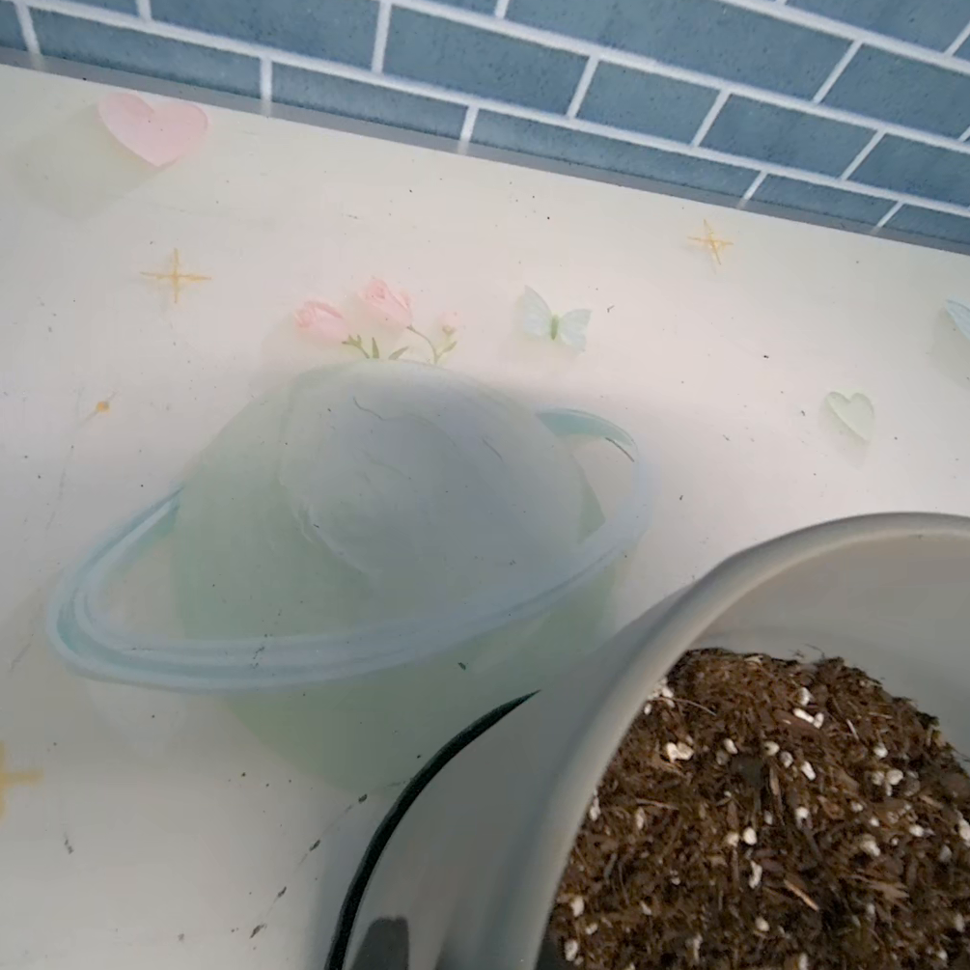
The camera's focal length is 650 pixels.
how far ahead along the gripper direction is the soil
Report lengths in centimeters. approx. 4.7 cm
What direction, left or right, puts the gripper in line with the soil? right
